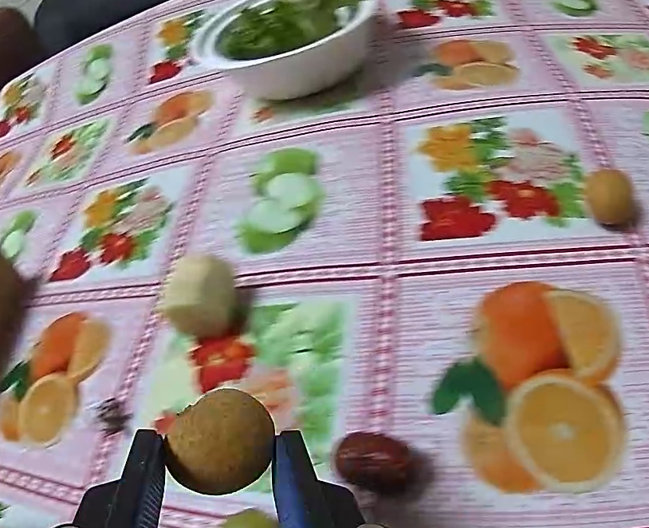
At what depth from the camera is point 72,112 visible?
0.468 metres

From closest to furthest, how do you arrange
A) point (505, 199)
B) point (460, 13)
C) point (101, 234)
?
point (505, 199) < point (101, 234) < point (460, 13)

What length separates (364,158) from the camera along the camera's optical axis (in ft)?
0.933

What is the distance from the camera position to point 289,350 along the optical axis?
8.31 inches

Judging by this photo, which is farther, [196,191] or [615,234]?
[196,191]

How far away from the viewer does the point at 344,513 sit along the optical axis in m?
0.087

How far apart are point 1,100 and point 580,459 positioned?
687mm

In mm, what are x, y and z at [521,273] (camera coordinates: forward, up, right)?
(205, -2, 88)

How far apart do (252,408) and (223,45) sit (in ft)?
1.061

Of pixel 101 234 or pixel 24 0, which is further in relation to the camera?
pixel 24 0

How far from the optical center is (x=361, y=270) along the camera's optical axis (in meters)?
0.230

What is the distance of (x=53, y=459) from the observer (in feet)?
0.655

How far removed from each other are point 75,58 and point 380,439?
0.549m

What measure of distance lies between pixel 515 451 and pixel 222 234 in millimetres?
192

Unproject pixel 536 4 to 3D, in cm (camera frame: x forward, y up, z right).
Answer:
(36.3, 22.9, 19.9)

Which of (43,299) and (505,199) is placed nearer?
(505,199)

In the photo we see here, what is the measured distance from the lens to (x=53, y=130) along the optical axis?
18.34 inches

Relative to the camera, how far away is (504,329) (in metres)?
0.190

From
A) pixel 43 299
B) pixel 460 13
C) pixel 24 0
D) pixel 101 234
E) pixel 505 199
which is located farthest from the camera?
pixel 24 0

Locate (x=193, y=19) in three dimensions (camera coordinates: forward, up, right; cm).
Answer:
(46.0, 26.1, -12.4)

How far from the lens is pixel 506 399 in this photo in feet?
0.557

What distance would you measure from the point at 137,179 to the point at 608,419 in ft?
1.089

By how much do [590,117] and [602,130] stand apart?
1.3 centimetres
